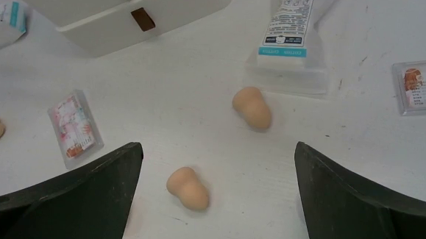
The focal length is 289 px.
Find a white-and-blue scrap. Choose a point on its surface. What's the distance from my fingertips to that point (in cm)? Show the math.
Where the fingertips would meet: pixel (218, 149), depth ≈ 14.9 cm
White-and-blue scrap: pixel (6, 17), depth ≈ 55.0 cm
Ahead = object depth − fingertip depth = 55.0 − 14.9 = 40.1 cm
Right of the fingertips ≈ -42.7 cm
Down from the fingertips ≈ -20.9 cm
Total distance = √(ahead² + right² + down²) = √(40.1² + (-42.7)² + (-20.9)²) = 62.2 cm
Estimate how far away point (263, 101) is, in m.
0.355
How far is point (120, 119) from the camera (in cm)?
43.7
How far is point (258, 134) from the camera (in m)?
0.367
